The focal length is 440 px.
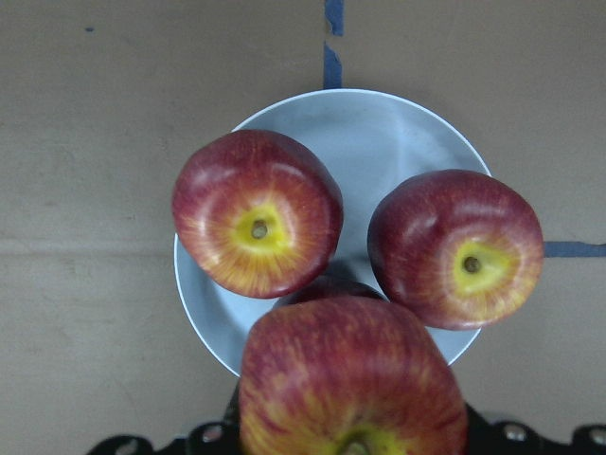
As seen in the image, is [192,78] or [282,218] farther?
[192,78]

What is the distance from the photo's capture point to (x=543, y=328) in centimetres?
28.0

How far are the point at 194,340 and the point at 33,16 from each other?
0.20 meters

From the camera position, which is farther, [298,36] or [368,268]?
[368,268]

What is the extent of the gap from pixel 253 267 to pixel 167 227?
0.301 feet

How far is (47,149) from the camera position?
0.795 feet

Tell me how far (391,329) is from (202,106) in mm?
171

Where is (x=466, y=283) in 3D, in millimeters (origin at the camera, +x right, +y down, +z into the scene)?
(72, 24, 195)

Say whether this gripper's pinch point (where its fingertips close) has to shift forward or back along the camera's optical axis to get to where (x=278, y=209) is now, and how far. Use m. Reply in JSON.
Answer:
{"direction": "forward", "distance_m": 0.023}

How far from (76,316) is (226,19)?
0.636 ft

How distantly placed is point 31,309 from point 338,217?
0.20 meters

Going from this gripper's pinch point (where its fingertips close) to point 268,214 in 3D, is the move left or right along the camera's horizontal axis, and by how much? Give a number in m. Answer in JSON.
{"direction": "left", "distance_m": 0.027}

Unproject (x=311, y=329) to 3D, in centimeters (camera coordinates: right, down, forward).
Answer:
(0.2, 2.7, 11.9)

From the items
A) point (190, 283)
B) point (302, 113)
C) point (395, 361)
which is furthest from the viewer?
point (190, 283)

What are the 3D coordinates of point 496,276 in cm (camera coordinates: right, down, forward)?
(8.5, 2.1, 19.5)

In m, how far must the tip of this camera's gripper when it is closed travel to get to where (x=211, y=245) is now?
0.08

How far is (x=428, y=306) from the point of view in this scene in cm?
19.6

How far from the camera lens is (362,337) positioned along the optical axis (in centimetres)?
11.5

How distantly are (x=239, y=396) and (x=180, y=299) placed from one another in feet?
0.52

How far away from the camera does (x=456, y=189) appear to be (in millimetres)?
195

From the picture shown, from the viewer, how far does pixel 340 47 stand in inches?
9.20

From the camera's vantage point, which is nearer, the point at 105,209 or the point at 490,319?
the point at 490,319

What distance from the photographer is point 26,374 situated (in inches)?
10.88

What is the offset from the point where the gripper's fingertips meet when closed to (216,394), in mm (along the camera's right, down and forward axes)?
(-69, 49, 124)

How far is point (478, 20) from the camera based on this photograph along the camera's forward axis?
0.23 m

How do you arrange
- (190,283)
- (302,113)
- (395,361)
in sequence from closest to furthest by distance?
1. (395,361)
2. (302,113)
3. (190,283)

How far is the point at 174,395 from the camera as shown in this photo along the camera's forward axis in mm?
284
